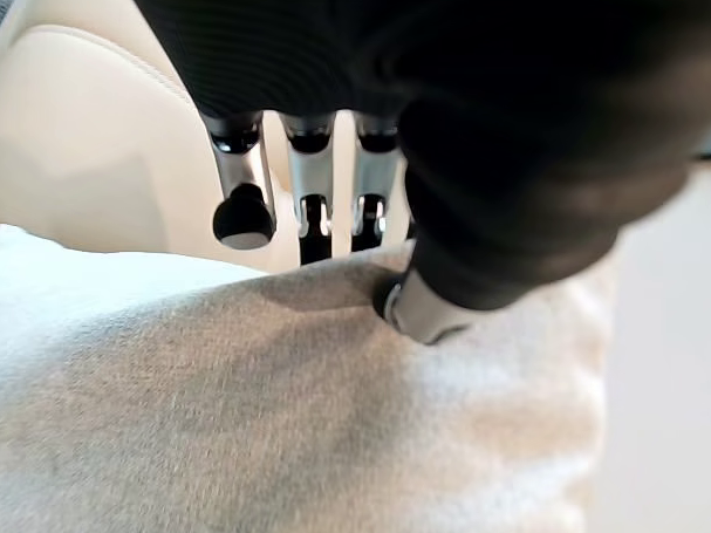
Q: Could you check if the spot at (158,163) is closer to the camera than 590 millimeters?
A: Yes
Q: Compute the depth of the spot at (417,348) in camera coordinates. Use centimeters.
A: I'd say 11.3 centimeters.
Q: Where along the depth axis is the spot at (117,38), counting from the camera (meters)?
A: Its depth is about 0.332 meters.
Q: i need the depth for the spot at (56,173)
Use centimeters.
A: About 30.2 centimeters from the camera.
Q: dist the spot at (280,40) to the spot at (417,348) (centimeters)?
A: Somewhere around 8.6 centimeters.
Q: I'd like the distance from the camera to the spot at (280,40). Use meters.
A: 0.066 meters.
